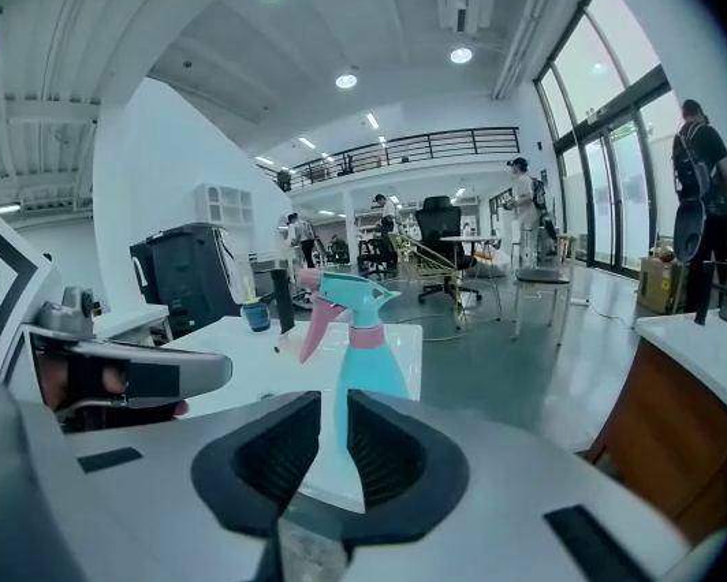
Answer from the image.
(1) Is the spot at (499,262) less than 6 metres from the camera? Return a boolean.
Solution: true
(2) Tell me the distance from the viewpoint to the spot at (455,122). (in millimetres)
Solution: 4493 millimetres
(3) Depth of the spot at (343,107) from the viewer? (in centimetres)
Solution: 461.5 centimetres
